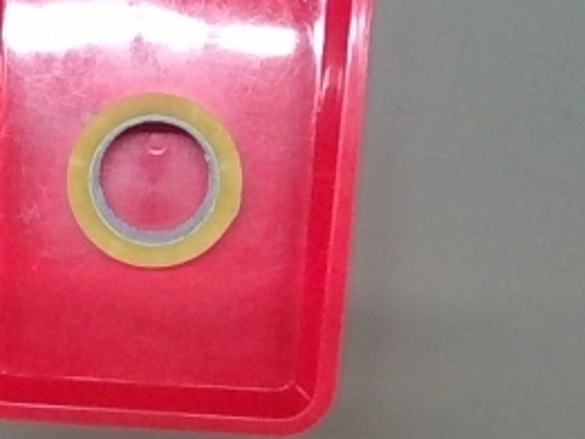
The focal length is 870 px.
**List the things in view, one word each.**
tape, tray

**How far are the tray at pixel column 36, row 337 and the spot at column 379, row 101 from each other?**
Roughly 11.3 inches.

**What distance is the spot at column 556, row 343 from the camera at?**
Close to 25.6 inches.

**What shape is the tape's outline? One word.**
round

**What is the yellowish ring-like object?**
a roll of tape

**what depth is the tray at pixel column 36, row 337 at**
Estimated at 23.4 inches.

